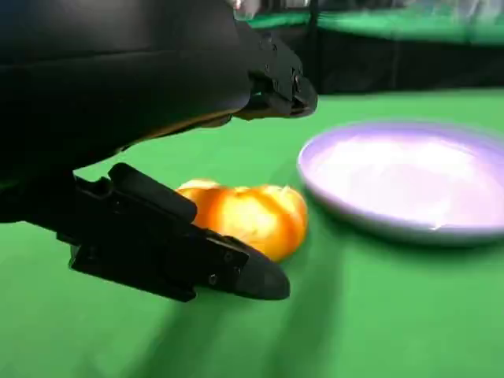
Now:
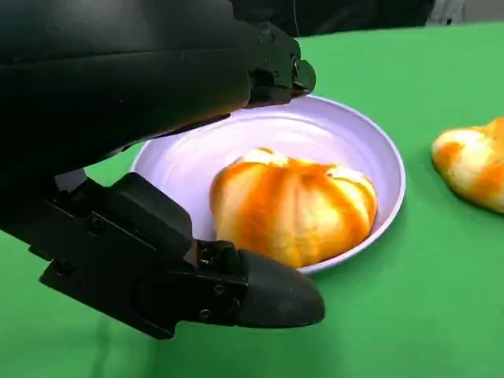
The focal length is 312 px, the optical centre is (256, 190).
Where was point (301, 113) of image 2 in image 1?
[428, 138]
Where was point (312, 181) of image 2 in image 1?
moved
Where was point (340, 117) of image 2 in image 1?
[470, 141]
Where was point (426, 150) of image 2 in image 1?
out of view
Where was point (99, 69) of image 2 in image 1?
on the gripper
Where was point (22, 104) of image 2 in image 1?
on the gripper
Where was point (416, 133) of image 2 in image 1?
out of view
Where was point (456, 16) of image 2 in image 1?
out of view
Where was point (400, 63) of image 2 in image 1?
out of view
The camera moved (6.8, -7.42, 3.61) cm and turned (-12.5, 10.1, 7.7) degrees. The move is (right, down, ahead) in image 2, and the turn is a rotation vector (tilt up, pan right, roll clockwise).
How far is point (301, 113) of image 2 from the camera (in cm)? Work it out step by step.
Match in image 1: (428, 138)
Lens distortion: small
With the camera's turn undone = (428, 138) rotated by (12.5, -10.1, -7.7) degrees = (358, 52)
Shift in y = 52 - 113 = -61 px
Pixels from centre = 52 - 190 = -138 px
Depth = (focal length × move down - pixels from centre × move ahead) / shift = (312 × (-7.42) - (-138) × 3.61) / (-61) = (-2315.04 - (-498.18)) / (-61) = -1816.86 / (-61) = 29.8 cm
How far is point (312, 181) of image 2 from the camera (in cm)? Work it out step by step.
Match in image 1: it moved, so can't triangulate
Estimated depth ≈ 18.1 cm
